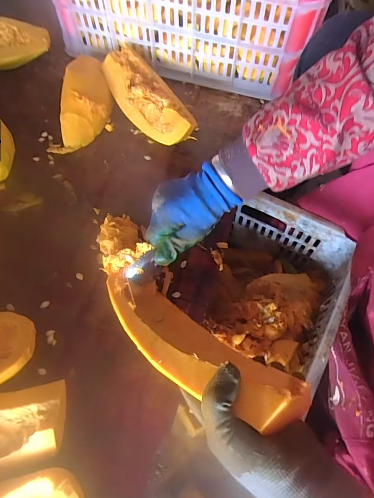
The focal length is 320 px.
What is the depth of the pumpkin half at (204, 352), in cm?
33.8
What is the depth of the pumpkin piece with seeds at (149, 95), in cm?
59.4
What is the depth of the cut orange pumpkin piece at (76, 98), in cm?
57.8
